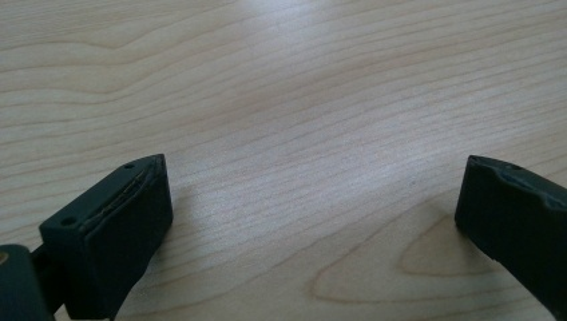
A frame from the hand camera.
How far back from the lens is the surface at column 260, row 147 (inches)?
Roughly 4.2 in.
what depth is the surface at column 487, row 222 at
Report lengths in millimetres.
Roughly 71 mm.
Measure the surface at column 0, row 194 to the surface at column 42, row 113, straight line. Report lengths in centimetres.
Roughly 3.4 cm.
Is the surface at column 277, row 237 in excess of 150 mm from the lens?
Nope.
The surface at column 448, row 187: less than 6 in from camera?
Yep.
